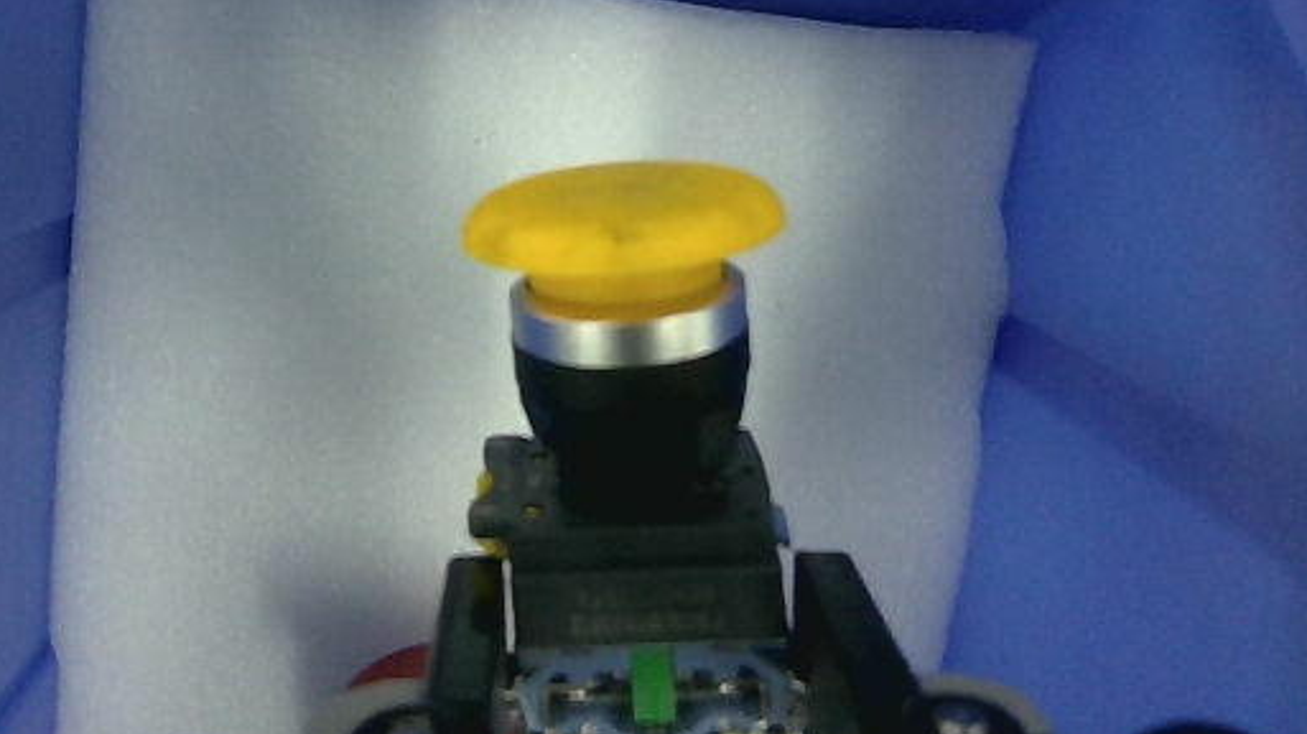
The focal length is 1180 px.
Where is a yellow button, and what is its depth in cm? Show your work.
Pixel: (615, 240)
Edge pixels: (464, 239), (768, 239)
Span in the image = 768 - 464 = 304 px
Real span: about 3.9 cm
Distance from the camera = focal length * real span / span in the image = 1180 * 3.9 / 304 = 15.1 cm
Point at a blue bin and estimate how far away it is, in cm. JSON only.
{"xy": [1170, 546], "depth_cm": 17.0}
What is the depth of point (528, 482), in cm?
15.6
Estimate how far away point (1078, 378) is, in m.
0.197
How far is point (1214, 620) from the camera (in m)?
0.159
